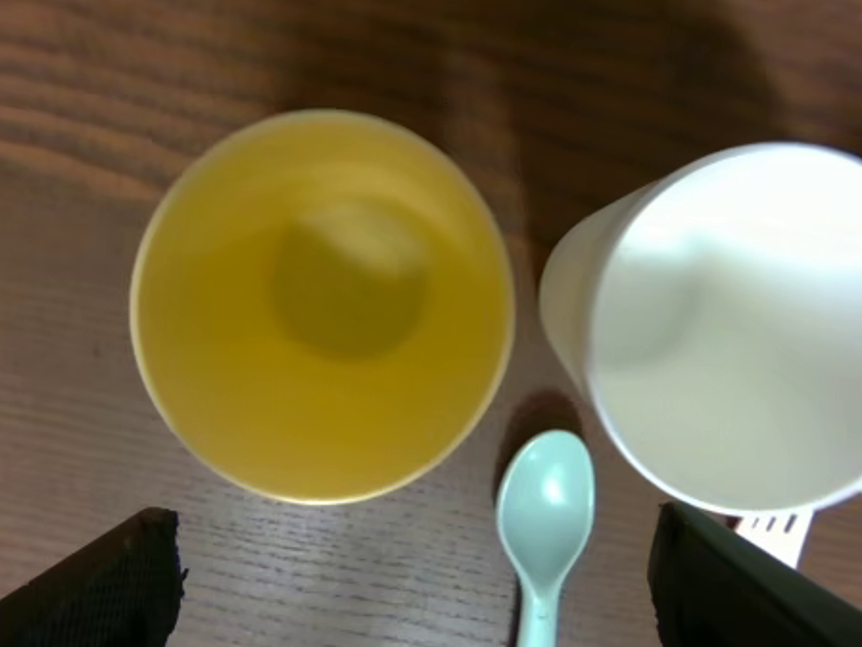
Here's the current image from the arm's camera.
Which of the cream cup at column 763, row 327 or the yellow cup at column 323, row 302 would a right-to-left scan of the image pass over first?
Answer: the cream cup
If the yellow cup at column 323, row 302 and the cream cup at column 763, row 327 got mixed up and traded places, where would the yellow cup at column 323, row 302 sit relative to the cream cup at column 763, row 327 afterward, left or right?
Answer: right
